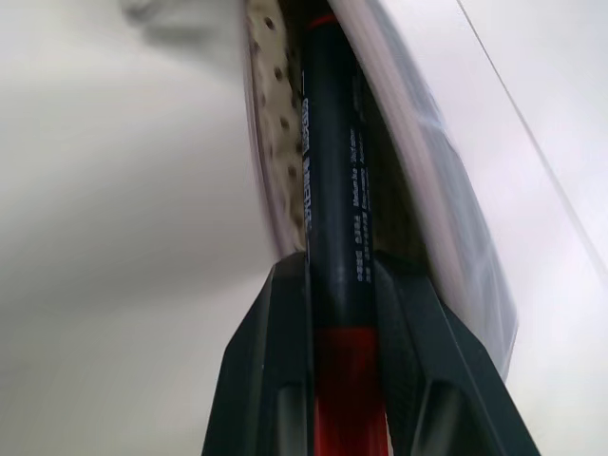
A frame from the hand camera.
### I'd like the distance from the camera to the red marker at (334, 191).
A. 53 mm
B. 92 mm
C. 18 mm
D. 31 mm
B.

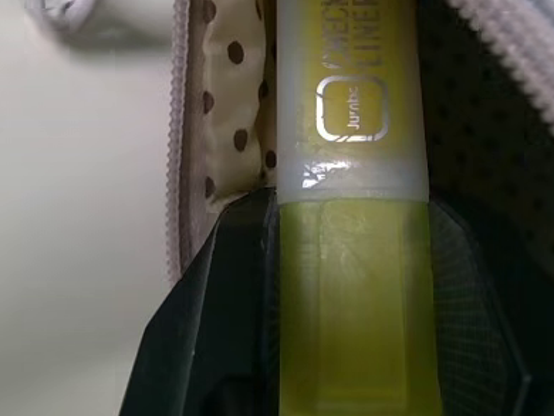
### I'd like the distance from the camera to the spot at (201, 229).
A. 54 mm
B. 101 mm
B.

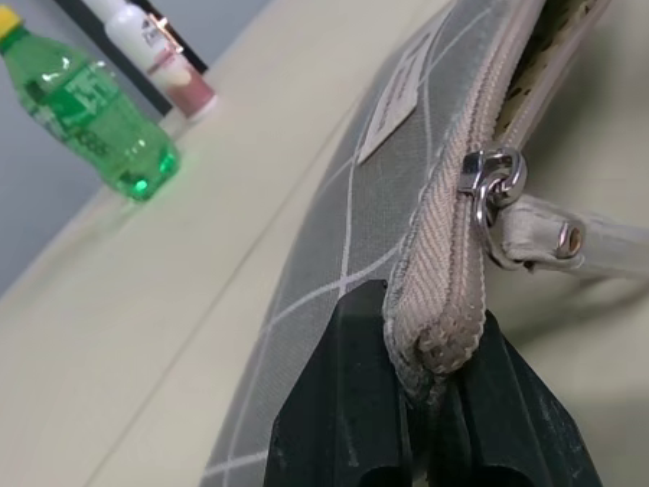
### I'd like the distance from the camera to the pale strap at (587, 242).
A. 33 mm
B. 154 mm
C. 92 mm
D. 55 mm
C.

